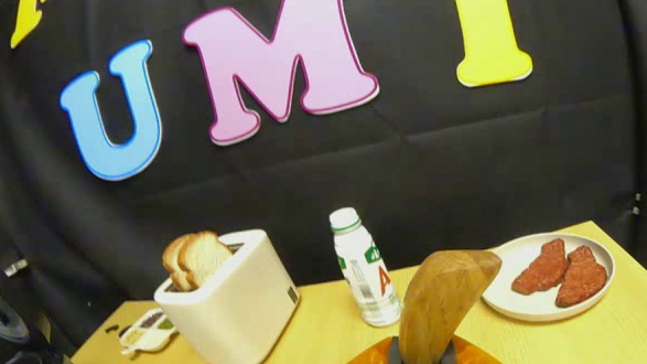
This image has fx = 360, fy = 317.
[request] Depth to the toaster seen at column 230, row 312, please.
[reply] About 467 mm.
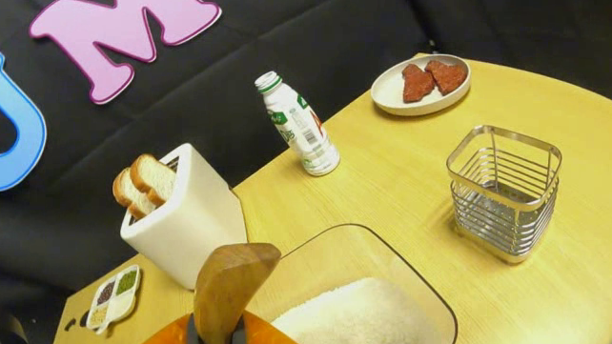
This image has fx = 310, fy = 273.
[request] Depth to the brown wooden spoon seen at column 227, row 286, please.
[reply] About 106 mm.
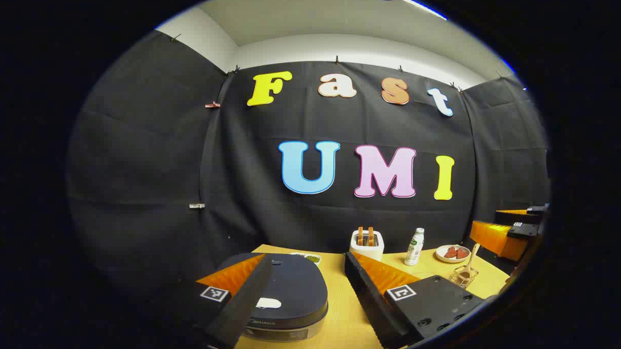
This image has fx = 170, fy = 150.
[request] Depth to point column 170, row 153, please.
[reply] About 612 mm.
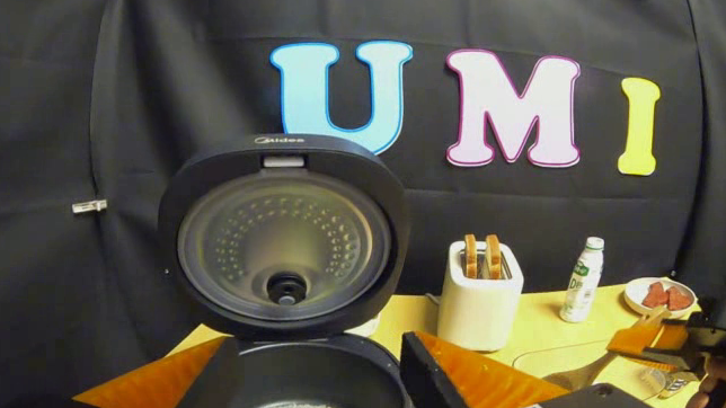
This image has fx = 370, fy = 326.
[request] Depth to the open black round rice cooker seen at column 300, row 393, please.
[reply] About 391 mm.
